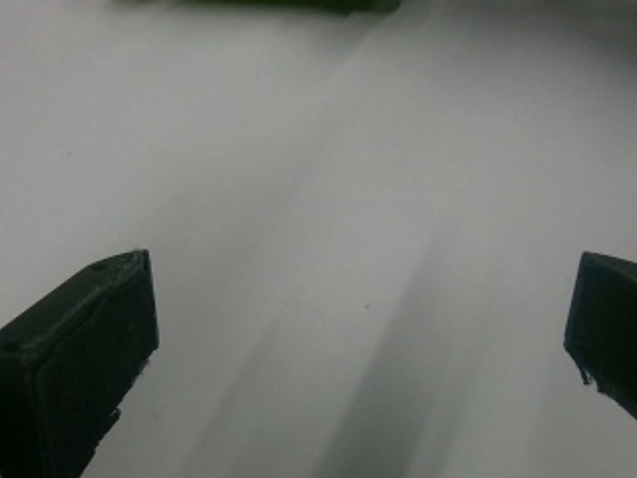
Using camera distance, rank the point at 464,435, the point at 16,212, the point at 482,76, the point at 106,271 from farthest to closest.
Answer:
the point at 482,76
the point at 16,212
the point at 464,435
the point at 106,271

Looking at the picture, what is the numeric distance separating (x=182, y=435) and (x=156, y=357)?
0.080ft

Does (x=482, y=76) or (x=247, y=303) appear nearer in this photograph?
(x=247, y=303)

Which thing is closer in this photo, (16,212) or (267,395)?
(267,395)

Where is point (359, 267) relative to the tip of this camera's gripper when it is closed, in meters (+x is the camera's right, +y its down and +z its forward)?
(0.004, 0.003, 0.040)

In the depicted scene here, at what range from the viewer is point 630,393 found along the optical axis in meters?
0.076

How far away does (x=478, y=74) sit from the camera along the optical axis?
0.209 m

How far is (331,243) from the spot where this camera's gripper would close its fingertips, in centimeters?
4.4

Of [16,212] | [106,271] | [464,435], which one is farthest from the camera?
[16,212]

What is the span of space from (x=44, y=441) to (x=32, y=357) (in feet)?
0.038

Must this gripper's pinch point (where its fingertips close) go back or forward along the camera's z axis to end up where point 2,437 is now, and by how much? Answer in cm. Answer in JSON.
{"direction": "back", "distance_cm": 5.7}

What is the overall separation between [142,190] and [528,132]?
6.54 inches

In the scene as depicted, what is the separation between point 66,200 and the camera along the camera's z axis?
0.157 m

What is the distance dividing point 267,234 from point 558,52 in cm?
18.4

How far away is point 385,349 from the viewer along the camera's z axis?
0.141 m

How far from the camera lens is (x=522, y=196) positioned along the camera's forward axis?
6.92 inches

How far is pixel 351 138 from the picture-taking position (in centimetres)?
18.2

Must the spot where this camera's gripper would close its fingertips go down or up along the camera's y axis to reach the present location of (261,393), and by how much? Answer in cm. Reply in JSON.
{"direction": "down", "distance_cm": 3.9}

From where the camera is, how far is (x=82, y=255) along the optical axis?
0.483ft

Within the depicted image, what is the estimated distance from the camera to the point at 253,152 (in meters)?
0.174

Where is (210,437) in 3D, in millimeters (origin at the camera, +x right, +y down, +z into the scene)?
(-31, 57, 124)

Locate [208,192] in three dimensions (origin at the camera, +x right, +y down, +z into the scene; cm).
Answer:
(-4.2, -1.8, 16.3)

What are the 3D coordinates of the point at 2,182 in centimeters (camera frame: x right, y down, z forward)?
(-11.6, -2.1, 15.8)

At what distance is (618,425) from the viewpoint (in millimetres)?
136

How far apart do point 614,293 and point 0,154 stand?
0.199m

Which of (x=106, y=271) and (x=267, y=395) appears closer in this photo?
(x=106, y=271)

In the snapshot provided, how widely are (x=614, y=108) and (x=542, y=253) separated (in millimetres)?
100
